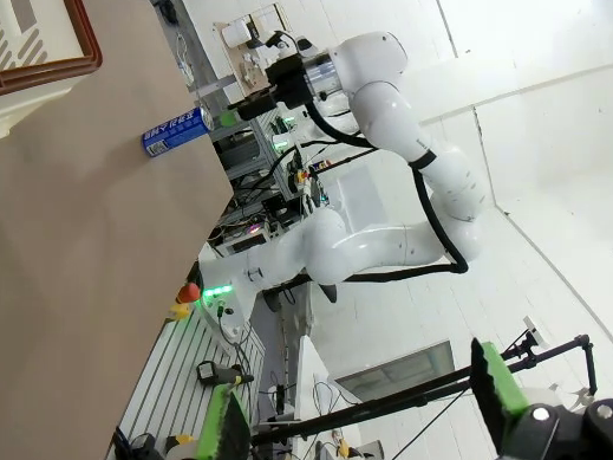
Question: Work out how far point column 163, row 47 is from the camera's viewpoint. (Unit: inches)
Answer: 38.5

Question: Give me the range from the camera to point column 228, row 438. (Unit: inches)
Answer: 4.3

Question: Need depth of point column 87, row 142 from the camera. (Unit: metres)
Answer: 0.578

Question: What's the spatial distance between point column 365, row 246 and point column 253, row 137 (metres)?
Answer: 2.085

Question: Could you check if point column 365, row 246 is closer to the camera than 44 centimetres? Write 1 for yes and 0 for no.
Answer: 0

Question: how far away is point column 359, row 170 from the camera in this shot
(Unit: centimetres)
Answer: 305.6

